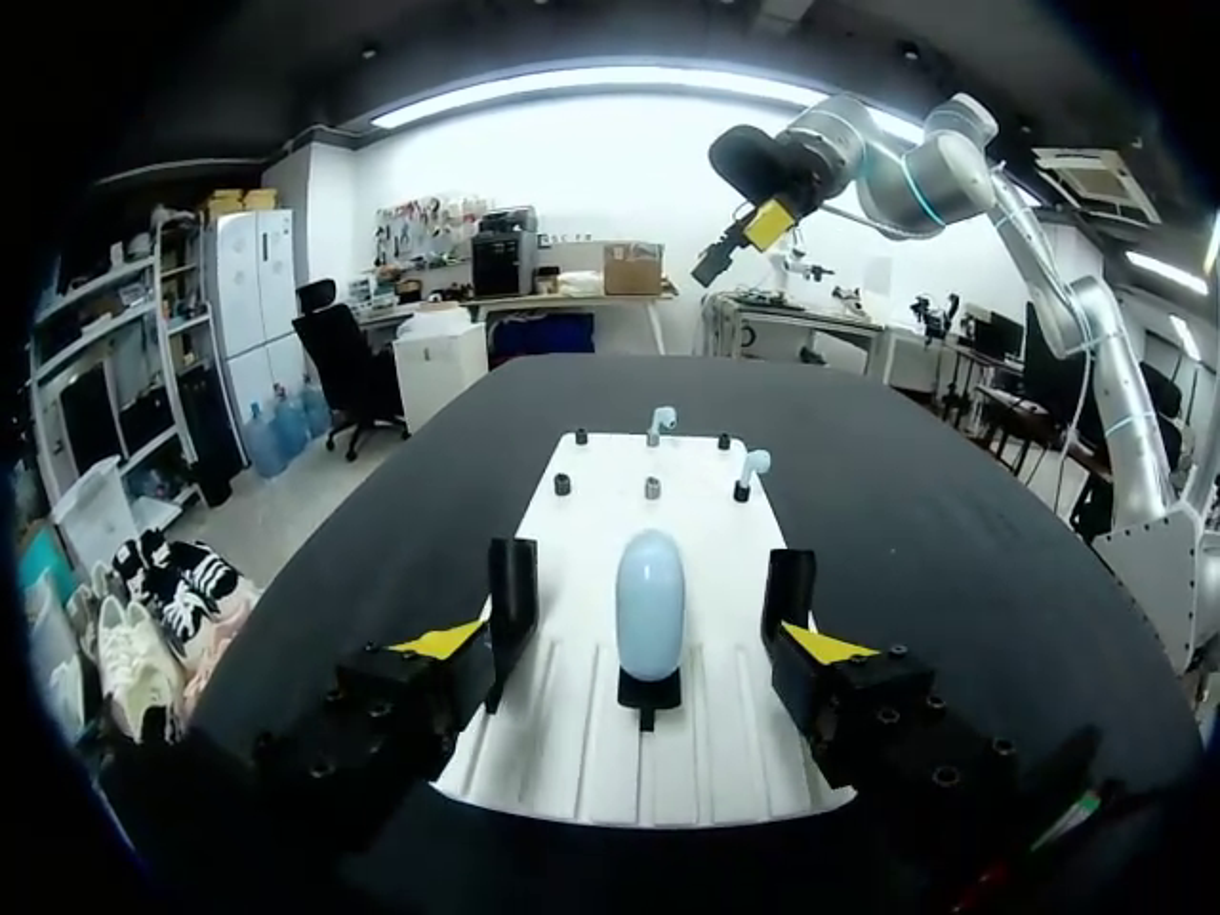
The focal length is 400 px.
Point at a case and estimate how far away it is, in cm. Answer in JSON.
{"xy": [652, 572], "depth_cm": 12.4}
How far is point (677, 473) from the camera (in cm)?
29.5
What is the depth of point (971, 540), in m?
0.23
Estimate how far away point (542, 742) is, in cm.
12.1
